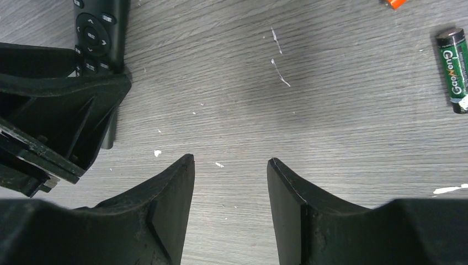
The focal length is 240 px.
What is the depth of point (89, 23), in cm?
16.4
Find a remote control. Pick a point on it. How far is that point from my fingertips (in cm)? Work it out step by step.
Where the fingertips would meet: at (230, 160), depth ≈ 14.9 cm
Remote control: at (101, 15), depth ≈ 15.9 cm
Ahead = object depth − fingertip depth = 15.9 − 14.9 = 1.0 cm
Right of the fingertips ≈ -8.7 cm
Down from the fingertips ≈ -9.6 cm
Total distance = √(ahead² + right² + down²) = √(1.0² + (-8.7)² + (-9.6)²) = 13.0 cm
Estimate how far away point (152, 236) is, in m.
0.072
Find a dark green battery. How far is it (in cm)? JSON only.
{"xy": [451, 38], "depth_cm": 11.2}
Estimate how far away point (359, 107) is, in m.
0.147
